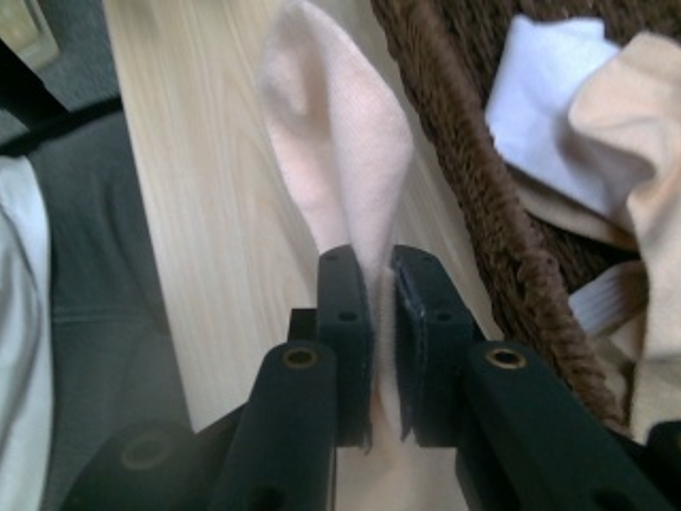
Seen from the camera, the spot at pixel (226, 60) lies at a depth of 0.287 metres.
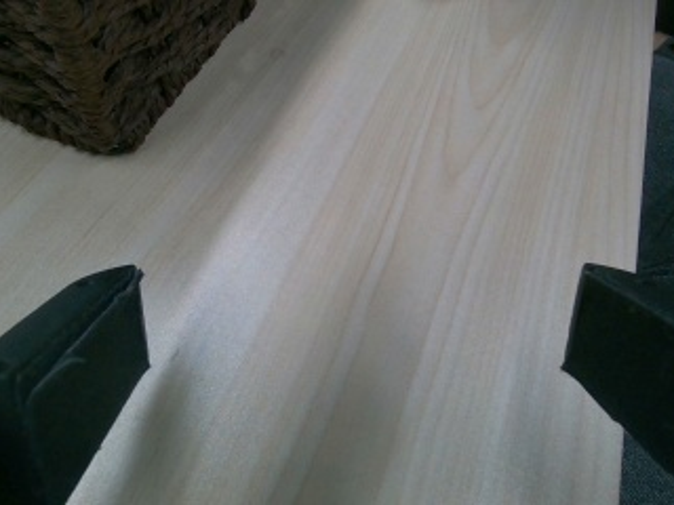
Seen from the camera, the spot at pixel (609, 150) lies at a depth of 0.189 metres.
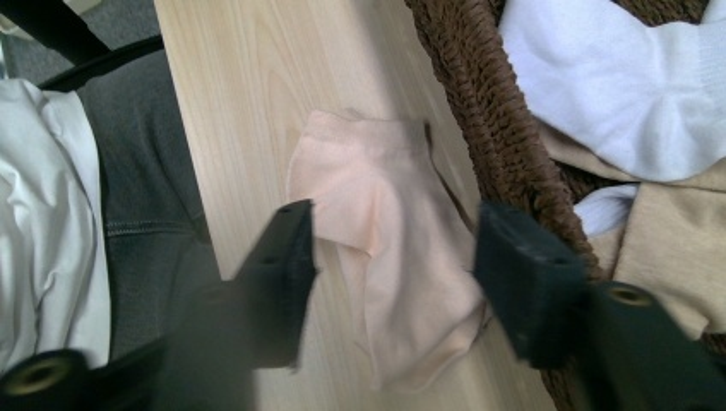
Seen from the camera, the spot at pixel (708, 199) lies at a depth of 0.176 metres.
